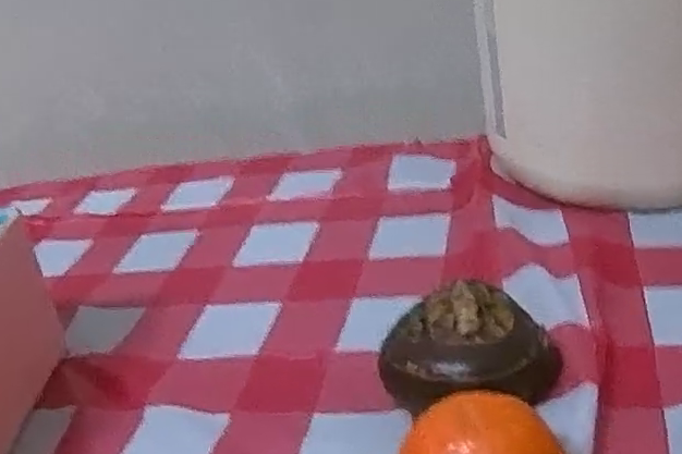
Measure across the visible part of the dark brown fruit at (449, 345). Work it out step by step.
Real size ≈ 4.5 cm
Endpoints: (381, 351), (548, 337)
Size in pixels = √((548 − 381)² + (351 − 337)²) = 168 px
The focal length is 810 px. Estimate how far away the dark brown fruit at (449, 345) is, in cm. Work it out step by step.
Depth = focal length × real size / size in pixels = 810 × 4.5 / 168 = 21.7 cm
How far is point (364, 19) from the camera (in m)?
0.401
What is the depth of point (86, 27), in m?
0.423
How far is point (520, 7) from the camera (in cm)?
27.8
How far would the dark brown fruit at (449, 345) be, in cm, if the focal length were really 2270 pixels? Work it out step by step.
Depth = focal length × real size / size in pixels = 2270 × 4.5 / 168 = 60.8 cm
